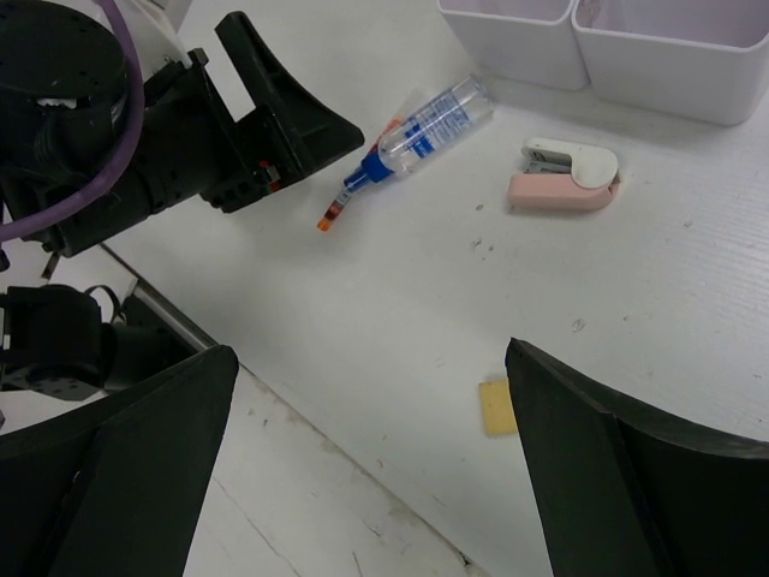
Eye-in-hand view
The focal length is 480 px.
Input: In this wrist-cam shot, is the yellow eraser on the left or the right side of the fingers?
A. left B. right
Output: B.
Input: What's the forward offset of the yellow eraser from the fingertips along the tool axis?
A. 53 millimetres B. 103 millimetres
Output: A.
